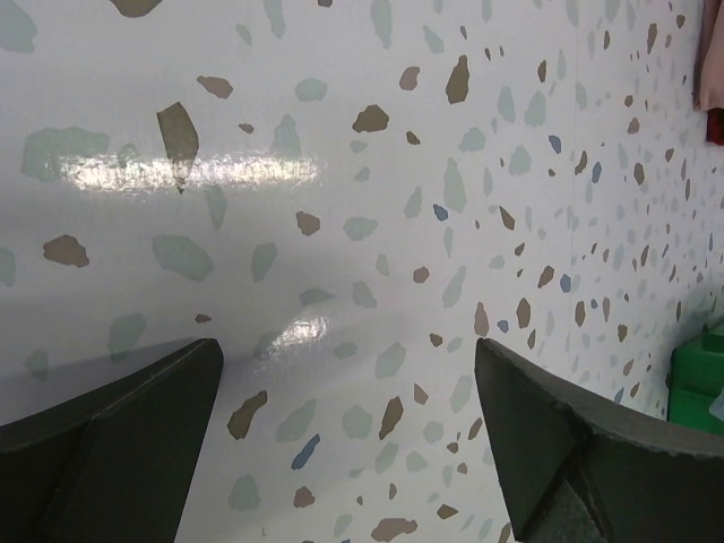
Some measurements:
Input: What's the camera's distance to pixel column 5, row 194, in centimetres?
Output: 11.4 cm.
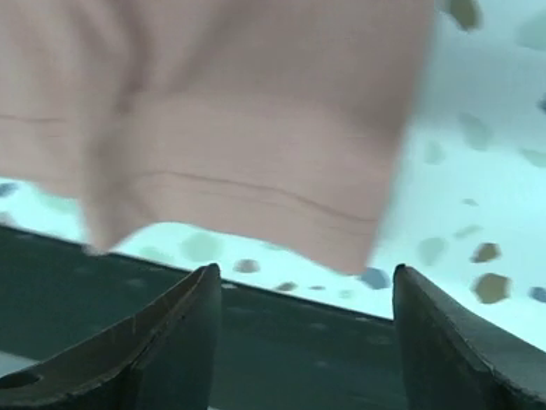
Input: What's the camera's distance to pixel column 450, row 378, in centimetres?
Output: 8.8 cm.
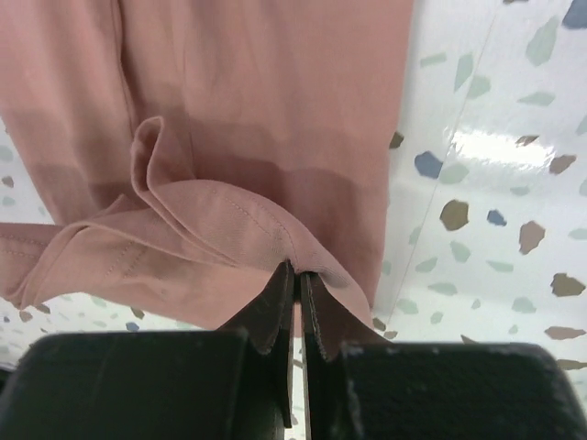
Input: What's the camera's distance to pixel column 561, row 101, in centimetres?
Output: 15.0 cm.
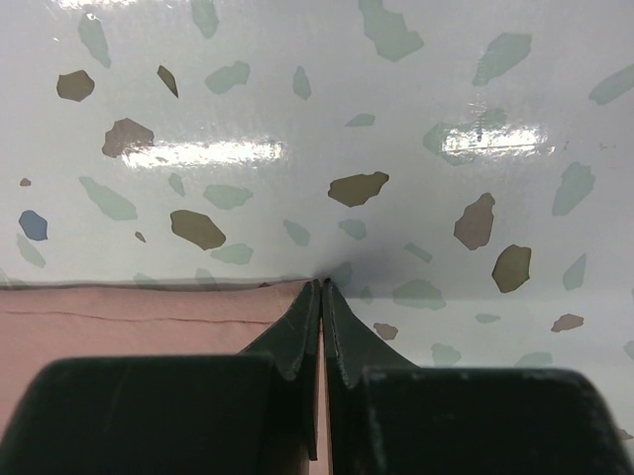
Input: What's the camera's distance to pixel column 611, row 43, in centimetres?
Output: 9.3 cm.
